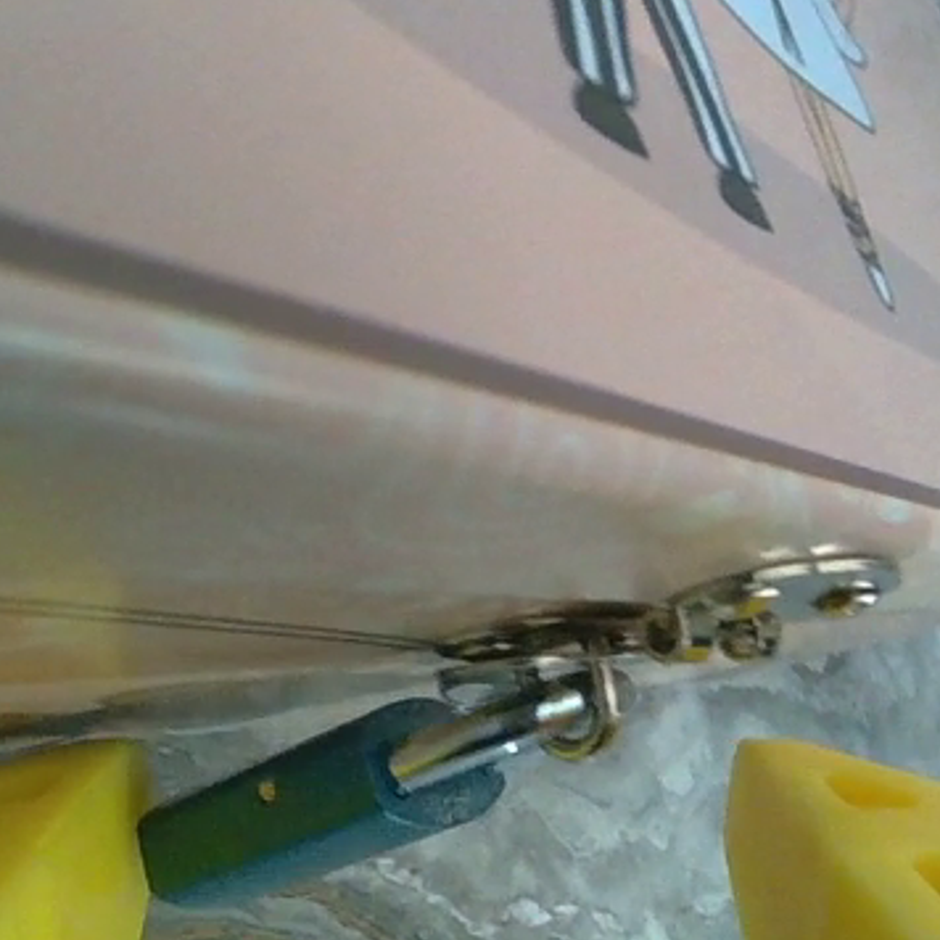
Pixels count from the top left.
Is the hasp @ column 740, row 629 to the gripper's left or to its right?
My answer: right.
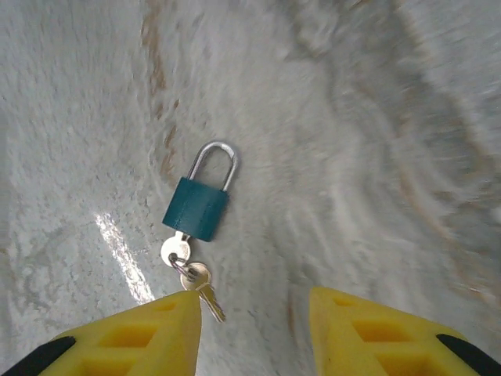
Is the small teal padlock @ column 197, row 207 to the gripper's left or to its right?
My answer: left.
